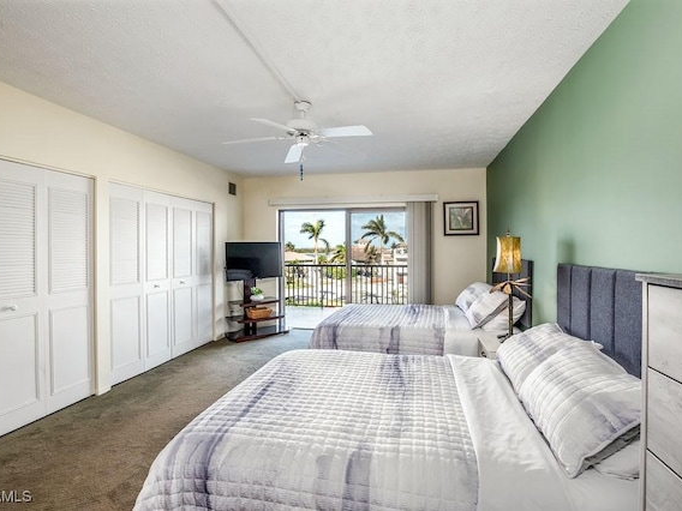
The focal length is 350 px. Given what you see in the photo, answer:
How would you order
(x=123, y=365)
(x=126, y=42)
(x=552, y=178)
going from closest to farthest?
(x=126, y=42) → (x=552, y=178) → (x=123, y=365)

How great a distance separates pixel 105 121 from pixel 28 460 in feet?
8.82

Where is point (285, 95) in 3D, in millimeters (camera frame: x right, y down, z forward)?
(-415, -1183, 2537)

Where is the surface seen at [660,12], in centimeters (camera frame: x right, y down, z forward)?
(126, -96, 139)

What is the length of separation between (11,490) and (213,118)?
283 centimetres

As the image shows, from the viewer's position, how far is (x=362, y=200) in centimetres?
523

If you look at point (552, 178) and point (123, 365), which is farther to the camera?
point (123, 365)

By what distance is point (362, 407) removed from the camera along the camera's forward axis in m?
1.53

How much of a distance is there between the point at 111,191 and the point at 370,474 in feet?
11.2

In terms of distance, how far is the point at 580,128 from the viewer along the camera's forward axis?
210 centimetres

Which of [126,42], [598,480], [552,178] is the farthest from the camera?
[552,178]

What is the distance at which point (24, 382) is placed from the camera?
99.5 inches

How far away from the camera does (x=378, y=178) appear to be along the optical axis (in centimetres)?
522

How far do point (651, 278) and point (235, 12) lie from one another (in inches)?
76.3

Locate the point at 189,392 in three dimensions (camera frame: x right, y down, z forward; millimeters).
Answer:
(-1408, 1270, 3154)

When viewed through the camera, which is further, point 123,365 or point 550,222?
point 123,365

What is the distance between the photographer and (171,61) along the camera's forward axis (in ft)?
6.84

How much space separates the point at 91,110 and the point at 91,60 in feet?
3.06

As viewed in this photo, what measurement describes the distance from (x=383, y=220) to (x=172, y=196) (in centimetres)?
306

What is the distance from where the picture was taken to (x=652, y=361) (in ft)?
2.92

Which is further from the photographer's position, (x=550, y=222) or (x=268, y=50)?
(x=550, y=222)

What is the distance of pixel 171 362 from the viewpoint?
156 inches

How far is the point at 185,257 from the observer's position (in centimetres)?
433
